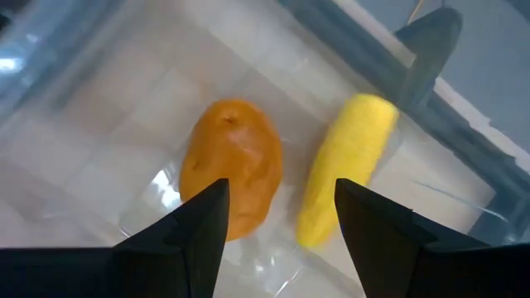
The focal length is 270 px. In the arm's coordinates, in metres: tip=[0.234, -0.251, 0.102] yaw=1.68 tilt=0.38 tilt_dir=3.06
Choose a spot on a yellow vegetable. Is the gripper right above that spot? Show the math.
Yellow vegetable: at (352, 147)
Where the gripper would land: (274, 178)
Offset right in the picture ≈ 0.055 m
Offset up in the picture ≈ 0.019 m
Picture right, in the arm's axes = (cos(yaw), sin(yaw)) = (cos(1.68), sin(1.68)) = (-0.109, 0.994)
Picture up, in the arm's axes = (-sin(yaw), cos(yaw)) = (-0.994, -0.109)
Move = offset right × picture right + offset up × picture up = 0.055 × (-0.109, 0.994) + 0.019 × (-0.994, -0.109) = (-0.025, 0.053) m
Goal = tip + move = (0.234, -0.251) + (-0.025, 0.053) = (0.209, -0.198) m
Distance to move = √((-0.025)² + 0.053²) = 0.059 m
Lined up (within 0.02 m)? 0.059 ≥ 0.02, so no
